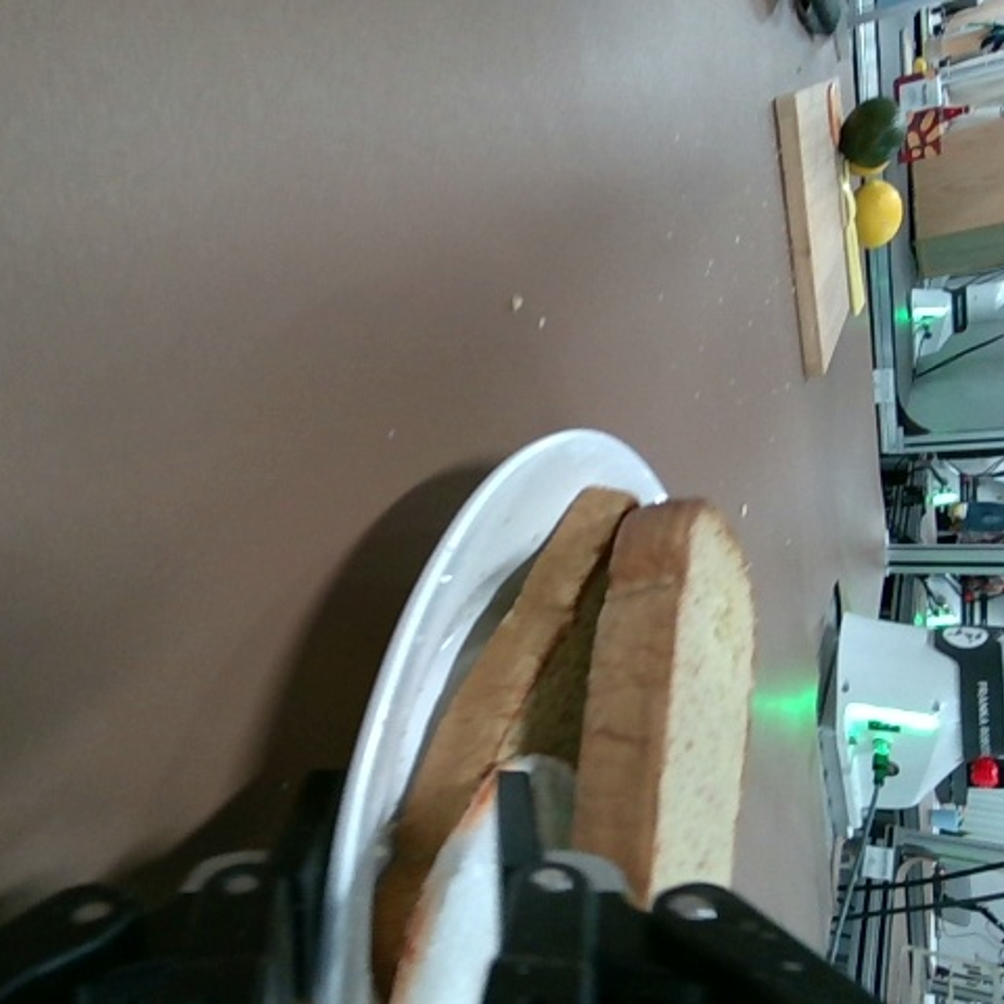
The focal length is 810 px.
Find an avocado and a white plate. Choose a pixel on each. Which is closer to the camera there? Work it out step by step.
Avocado: at (875, 126), depth ≈ 86.0 cm
White plate: at (509, 517), depth ≈ 19.8 cm
Compare the depths: 19.8 < 86.0
Closer: white plate
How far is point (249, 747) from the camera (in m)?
0.153
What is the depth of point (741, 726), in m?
0.247
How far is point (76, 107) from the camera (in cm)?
12.8
